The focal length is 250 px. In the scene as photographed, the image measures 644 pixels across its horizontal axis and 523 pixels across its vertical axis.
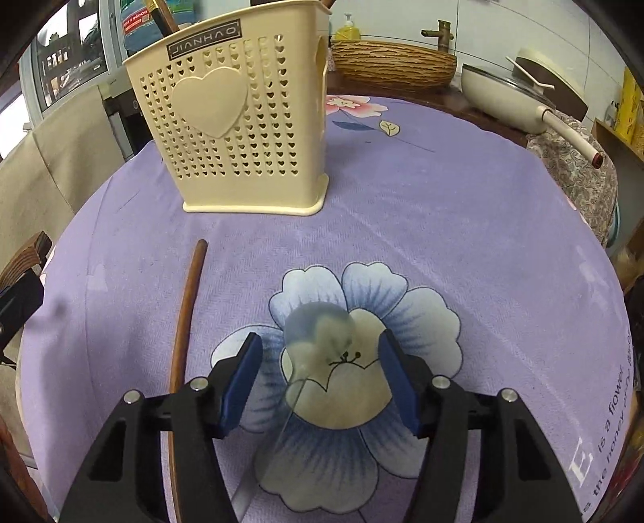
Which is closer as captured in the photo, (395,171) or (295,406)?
(295,406)

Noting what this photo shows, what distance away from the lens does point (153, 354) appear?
121mm

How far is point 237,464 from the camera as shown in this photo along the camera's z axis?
0.087 m

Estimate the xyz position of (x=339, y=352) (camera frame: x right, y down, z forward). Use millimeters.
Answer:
(9, 41, 123)

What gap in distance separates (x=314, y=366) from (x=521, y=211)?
23.6cm

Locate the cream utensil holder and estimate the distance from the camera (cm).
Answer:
[234,120], 12.8 cm

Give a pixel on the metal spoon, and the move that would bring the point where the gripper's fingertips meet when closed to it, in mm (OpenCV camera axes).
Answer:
(318, 334), offset (-3, -4, 0)

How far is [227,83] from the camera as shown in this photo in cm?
10.6

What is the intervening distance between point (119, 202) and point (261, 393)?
0.303 meters

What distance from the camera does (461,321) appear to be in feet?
0.411

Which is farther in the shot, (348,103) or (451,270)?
(348,103)

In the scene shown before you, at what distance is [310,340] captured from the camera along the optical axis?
0.418 feet

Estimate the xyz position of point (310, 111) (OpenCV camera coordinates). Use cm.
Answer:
(-0.7, -9.7, 12.5)

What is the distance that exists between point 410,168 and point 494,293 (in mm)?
155

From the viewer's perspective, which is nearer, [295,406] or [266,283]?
[295,406]

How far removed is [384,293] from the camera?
14.3 cm

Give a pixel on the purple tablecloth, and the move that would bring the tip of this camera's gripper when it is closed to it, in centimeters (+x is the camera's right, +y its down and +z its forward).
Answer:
[443,209], offset (10.2, -9.0, 5.7)

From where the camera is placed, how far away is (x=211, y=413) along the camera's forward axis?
2.38 inches

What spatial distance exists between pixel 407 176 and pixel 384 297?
14.2 cm

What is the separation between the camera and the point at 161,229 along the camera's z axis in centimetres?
19.0
